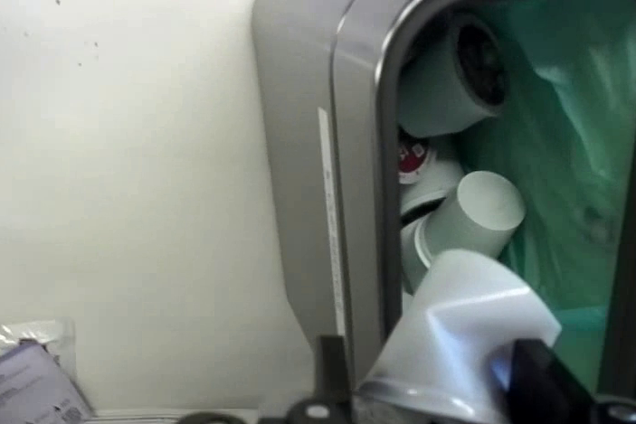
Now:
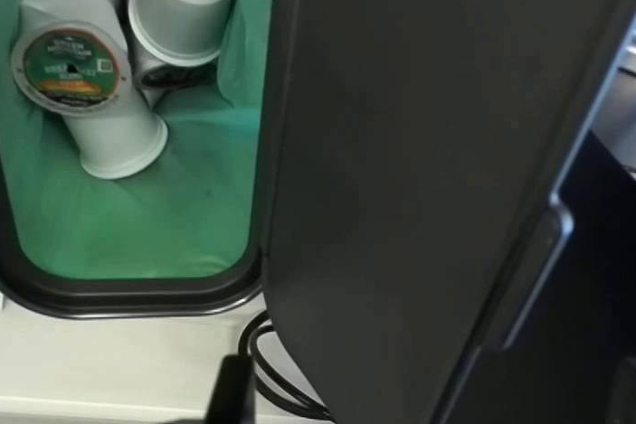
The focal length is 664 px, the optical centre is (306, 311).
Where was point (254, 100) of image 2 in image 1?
[588, 300]
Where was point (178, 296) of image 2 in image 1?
out of view
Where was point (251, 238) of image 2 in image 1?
hidden
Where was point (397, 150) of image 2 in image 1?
out of view
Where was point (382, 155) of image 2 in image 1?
out of view
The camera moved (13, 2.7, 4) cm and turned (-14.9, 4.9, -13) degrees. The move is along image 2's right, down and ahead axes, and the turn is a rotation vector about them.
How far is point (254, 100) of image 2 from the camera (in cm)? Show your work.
Same point in image 1: (588, 300)
Lens distortion: small
Corrected for the turn = (588, 300) rotated by (14.9, -4.9, 13) degrees = (545, 186)
Parallax in x = 545 - 254 = 291 px
Pixels from centre = 545 - 306 = 239 px
Depth = (focal length * move right - pixels from centre * move ahead) / parallax = (664 * 13 - 239 * 4) / 291 = (8632 - 956) / 291 = 7676 / 291 = 26.4 cm
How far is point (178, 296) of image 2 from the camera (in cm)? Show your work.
Same point in image 1: out of view, so can't triangulate
Depth ≈ 30.7 cm
